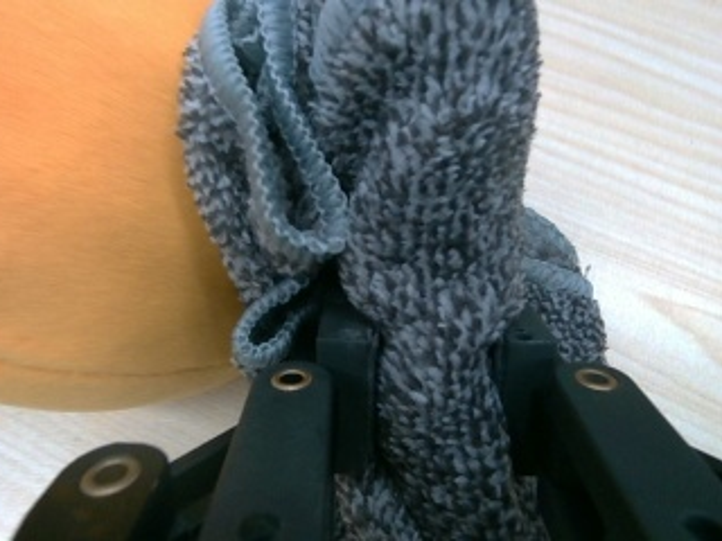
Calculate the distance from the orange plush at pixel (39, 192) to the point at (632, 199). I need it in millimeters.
182 millimeters
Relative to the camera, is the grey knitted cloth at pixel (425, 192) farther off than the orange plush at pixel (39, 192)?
no
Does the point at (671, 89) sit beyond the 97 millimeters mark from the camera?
yes
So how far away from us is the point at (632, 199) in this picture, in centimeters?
18 centimeters
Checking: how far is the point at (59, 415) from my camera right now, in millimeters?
140 millimeters
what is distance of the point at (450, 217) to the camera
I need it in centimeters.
7 centimeters
